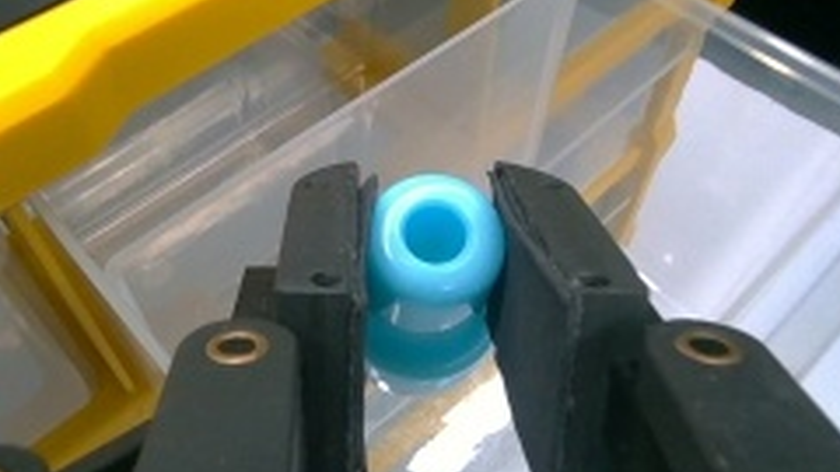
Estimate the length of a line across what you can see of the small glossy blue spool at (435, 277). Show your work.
Real span ≈ 2.7 cm
Opposite edges: (435, 176), (435, 386)
Span in pixels = 386 - 176 = 210 px
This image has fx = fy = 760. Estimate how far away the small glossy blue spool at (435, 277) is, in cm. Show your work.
Distance = focal length · real span / span in pixels = 760 · 2.7 / 210 = 9.8 cm
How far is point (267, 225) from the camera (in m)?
0.14
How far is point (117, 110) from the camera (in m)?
0.12
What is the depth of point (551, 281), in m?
0.08
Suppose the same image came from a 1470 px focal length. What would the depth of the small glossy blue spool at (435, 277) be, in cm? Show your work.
Distance = focal length · real span / span in pixels = 1470 · 2.7 / 210 = 18.9 cm
